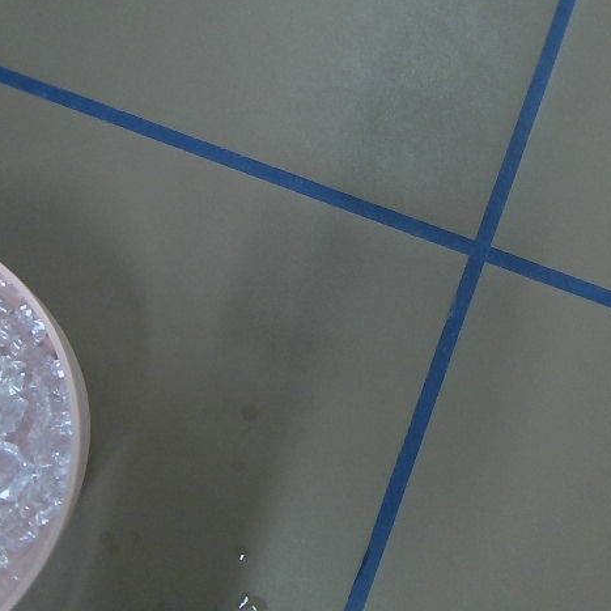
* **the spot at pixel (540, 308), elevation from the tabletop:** 0.0cm.
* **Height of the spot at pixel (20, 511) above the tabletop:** 3.7cm.
